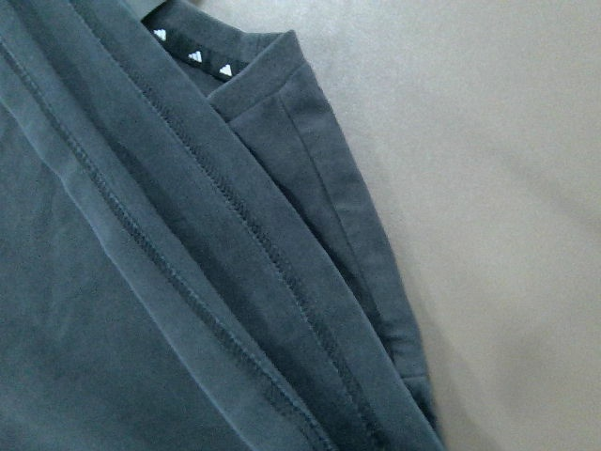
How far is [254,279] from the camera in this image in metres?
0.18

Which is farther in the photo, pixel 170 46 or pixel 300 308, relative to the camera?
pixel 170 46

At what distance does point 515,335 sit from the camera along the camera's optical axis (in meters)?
0.16

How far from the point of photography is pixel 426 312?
16.6 centimetres

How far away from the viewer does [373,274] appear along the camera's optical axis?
0.551 feet

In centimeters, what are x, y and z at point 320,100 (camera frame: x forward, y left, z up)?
(17.8, -0.8, 5.1)

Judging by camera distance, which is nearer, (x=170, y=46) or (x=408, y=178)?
(x=408, y=178)

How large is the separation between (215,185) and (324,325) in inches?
2.89

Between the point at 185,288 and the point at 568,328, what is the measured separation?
0.477ft

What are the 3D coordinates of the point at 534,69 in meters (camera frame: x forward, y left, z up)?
(0.167, -0.090, 0.060)

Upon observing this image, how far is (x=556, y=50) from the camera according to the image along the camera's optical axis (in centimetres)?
16.6

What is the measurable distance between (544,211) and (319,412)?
112 millimetres

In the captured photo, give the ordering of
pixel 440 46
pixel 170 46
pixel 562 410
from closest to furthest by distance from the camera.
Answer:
pixel 562 410
pixel 440 46
pixel 170 46

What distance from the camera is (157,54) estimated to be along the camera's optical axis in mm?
194

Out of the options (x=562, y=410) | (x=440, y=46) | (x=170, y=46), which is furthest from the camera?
(x=170, y=46)

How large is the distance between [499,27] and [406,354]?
13.3cm

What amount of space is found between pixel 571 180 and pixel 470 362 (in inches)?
3.00

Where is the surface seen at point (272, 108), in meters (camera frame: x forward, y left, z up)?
(0.183, 0.012, 0.049)

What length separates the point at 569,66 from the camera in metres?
0.16

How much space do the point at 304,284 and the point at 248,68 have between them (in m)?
0.09

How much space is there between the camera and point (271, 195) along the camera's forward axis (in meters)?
0.18

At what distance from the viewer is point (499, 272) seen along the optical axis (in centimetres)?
16.1

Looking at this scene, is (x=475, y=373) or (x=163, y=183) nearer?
(x=475, y=373)
